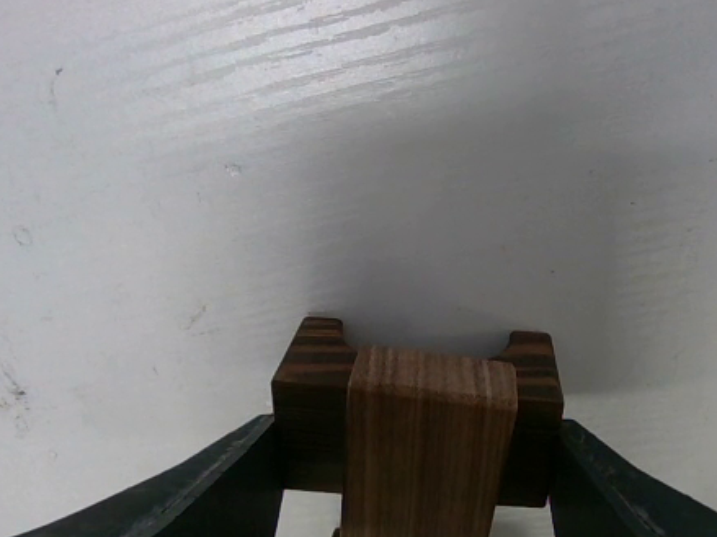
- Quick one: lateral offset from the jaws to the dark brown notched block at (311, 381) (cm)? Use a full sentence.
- Lining my fingers up with the dark brown notched block at (311, 381) takes a sideways move of 2cm left.
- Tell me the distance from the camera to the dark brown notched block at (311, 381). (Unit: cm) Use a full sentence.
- The dark brown notched block at (311, 381) lies at roughly 13cm from the camera.
